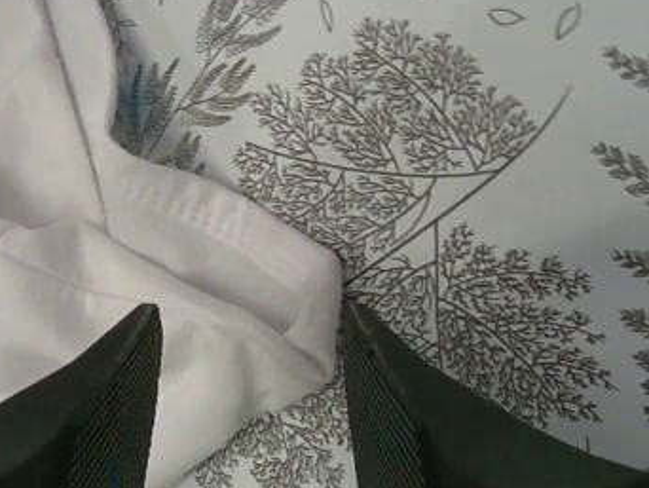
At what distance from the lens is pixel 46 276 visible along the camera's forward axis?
8.60 inches

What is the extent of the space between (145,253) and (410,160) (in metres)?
0.083

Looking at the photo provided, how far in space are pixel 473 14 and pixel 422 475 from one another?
105 millimetres

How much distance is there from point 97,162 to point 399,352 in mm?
130

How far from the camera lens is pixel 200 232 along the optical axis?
19.6 centimetres

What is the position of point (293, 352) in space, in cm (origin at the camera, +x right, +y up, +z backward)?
(-0.8, -2.7, -18.5)

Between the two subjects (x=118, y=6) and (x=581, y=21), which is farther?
(x=118, y=6)

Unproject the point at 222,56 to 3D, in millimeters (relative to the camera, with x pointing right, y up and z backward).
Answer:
(-26, 49, -190)

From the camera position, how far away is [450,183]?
0.538ft

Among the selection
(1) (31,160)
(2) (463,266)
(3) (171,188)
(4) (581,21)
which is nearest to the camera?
(4) (581,21)

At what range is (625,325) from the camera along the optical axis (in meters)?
0.151

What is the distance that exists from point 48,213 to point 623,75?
0.546 feet

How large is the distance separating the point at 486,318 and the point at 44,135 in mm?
144

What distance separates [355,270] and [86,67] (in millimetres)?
100

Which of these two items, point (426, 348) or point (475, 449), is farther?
point (426, 348)

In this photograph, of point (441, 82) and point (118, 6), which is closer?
point (441, 82)

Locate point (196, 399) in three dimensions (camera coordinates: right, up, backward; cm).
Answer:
(-3.4, -4.1, -19.7)

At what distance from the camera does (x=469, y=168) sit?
161 millimetres

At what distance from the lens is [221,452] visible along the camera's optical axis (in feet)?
0.720

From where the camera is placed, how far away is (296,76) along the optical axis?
179 mm

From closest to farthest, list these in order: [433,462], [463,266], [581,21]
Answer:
1. [433,462]
2. [581,21]
3. [463,266]

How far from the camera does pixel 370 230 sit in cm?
17.7

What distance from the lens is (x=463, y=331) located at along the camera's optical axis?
0.170 metres
